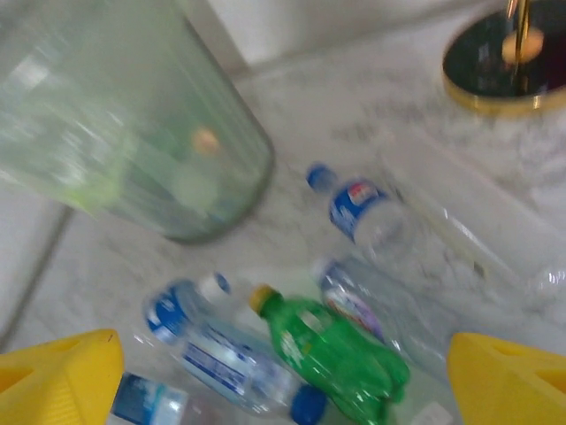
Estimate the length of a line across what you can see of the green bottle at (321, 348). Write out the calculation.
Real span ≈ 15.9 cm
Edge pixels: (250, 298), (395, 401)
Span in pixels = √((395 − 250)² + (401 − 298)²) = 178 px
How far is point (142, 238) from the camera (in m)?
0.554
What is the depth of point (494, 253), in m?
0.256
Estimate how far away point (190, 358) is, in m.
0.338
